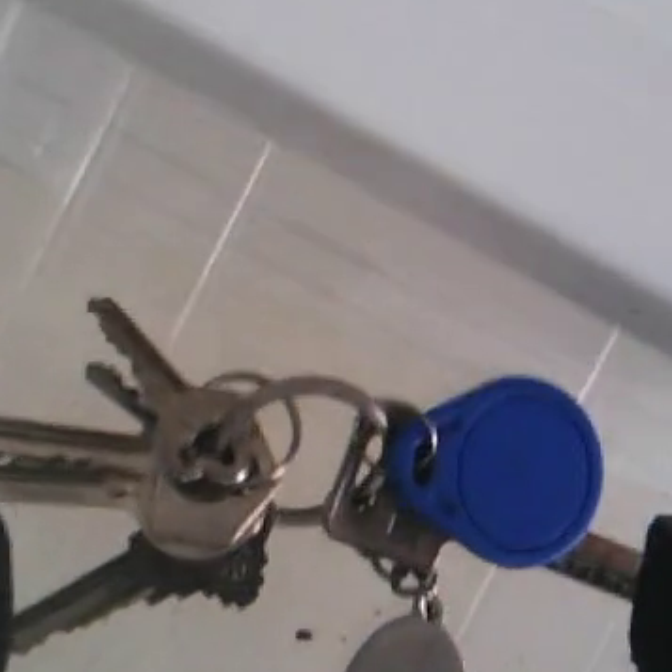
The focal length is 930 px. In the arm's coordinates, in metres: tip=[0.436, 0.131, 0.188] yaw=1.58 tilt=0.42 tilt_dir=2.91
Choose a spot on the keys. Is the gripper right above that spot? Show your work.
Keys: pixel (356, 490)
Spot straight below the gripper: (313, 527)
Gap right in the picture: about 0.007 m
Gap up in the picture: about 0.007 m
Picture right, in the arm's axes = (cos(yaw), sin(yaw)) = (cos(1.58), sin(1.58)) = (-0.009, 1.000)
Picture up, in the arm's axes = (-sin(yaw), cos(yaw)) = (-1.000, -0.009)
Move = gap right * picture right + gap up * picture up = 0.007 * (-0.009, 1.000) + 0.007 * (-1.000, -0.009) = (-0.007, 0.007) m
New position = tip + move = (0.436, 0.131) + (-0.007, 0.007) = (0.429, 0.138) m
Length of the move = sqrt((-0.007)^2 + 0.007^2) = 0.010 m
Lined up (within 0.02 m)? 0.010 < 0.02, so yes
